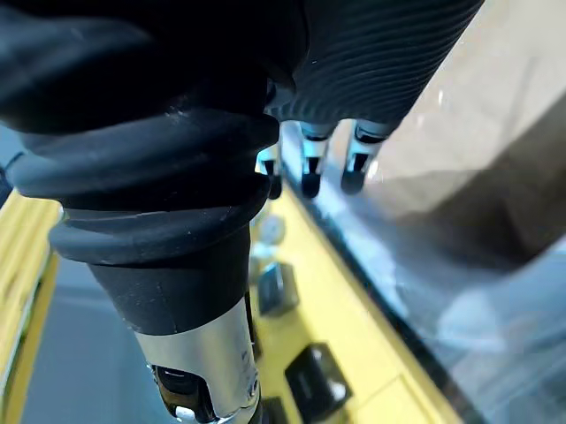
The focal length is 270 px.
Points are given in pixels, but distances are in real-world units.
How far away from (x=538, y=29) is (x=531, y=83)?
0.023 m

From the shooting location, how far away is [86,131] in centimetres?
4.7

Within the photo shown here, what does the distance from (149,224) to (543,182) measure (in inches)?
6.63

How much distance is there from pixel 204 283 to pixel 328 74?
0.069m

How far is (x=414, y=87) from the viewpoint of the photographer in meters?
0.089

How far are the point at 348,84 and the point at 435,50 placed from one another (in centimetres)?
2.5

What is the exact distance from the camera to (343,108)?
0.097 m

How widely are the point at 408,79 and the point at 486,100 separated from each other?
8.5cm

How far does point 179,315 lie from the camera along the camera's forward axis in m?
0.076

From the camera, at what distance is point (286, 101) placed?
0.227ft

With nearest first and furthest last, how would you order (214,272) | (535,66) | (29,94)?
(29,94)
(214,272)
(535,66)

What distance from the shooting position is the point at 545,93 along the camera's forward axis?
0.119 metres

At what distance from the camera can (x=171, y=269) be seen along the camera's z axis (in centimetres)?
6.7

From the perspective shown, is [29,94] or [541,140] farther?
[541,140]

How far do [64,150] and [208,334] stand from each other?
6.1cm

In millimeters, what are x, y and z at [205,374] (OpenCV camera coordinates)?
(-23, 51, 89)

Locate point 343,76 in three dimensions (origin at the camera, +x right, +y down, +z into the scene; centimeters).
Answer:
(2.0, -4.3, 8.0)

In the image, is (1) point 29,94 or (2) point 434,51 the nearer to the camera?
(1) point 29,94

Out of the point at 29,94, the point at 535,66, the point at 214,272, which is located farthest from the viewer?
the point at 535,66

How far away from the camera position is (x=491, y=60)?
133 millimetres

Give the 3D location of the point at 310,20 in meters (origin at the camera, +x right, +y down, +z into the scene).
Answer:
(0.008, -0.045, 0.060)

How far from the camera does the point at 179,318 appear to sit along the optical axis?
3.00 inches

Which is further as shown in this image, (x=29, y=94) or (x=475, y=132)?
(x=475, y=132)
